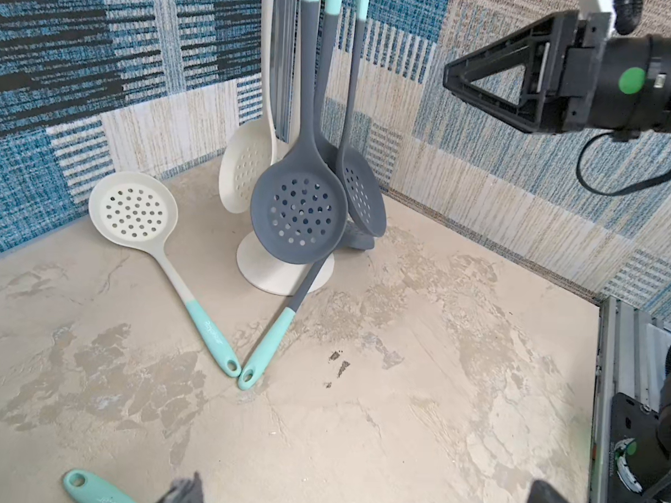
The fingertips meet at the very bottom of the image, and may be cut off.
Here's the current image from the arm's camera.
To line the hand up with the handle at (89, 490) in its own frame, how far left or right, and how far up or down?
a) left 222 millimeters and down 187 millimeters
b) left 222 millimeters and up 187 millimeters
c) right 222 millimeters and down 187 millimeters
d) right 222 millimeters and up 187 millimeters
a

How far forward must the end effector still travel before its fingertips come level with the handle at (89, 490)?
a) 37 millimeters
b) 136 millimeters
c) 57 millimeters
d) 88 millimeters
b

